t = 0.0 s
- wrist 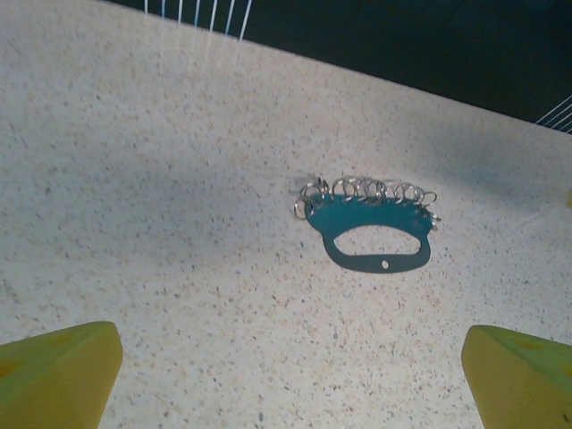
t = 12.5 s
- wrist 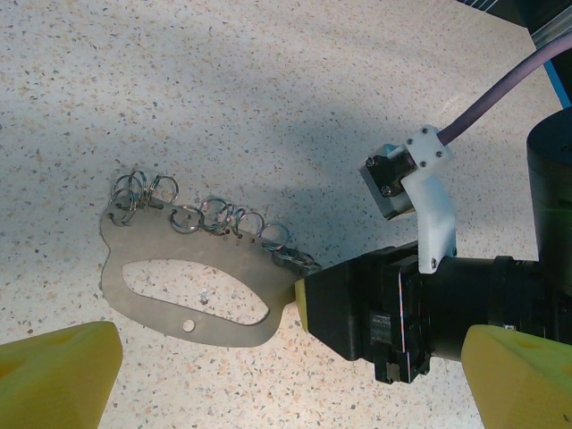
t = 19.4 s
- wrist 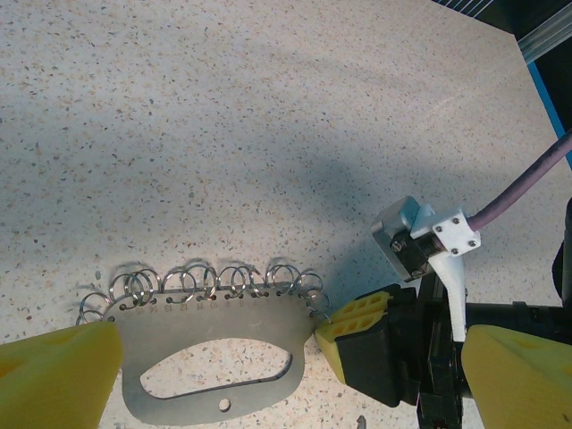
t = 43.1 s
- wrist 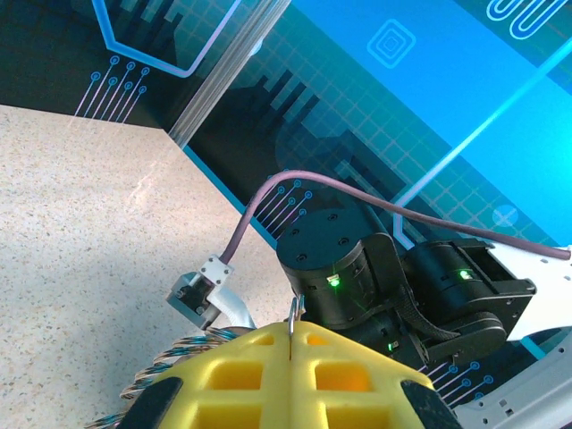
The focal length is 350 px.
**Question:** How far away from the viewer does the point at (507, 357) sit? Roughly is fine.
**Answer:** 69 centimetres.

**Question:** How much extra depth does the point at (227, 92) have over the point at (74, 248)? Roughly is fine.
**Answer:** 43 centimetres.

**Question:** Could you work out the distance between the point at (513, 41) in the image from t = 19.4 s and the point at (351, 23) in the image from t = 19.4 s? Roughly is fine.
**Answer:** 42 centimetres.

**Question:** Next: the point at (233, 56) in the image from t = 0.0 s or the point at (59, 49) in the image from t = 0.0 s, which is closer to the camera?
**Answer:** The point at (59, 49) in the image from t = 0.0 s.

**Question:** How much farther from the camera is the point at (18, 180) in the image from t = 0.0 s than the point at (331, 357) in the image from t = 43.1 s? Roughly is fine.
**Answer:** 19 centimetres.

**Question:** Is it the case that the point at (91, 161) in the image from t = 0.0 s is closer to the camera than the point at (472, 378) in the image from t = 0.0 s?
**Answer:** No.

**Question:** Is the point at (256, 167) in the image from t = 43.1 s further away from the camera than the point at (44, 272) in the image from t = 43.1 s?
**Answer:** Yes.

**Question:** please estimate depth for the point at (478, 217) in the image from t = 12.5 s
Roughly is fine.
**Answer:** 40 centimetres.

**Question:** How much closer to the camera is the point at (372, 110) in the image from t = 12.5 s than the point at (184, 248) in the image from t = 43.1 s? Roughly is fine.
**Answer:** 18 centimetres.

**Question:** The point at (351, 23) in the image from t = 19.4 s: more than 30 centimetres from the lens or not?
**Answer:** Yes.

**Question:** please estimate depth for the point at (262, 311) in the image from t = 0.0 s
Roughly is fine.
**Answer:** 28 centimetres.

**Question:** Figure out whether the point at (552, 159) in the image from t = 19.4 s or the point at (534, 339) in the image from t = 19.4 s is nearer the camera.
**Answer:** The point at (534, 339) in the image from t = 19.4 s.

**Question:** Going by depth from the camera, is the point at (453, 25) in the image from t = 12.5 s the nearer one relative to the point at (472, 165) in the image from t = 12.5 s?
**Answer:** No.

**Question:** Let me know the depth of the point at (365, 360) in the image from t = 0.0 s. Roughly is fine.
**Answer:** 29 centimetres.

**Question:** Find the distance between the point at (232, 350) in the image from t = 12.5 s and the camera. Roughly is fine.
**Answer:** 23 centimetres.

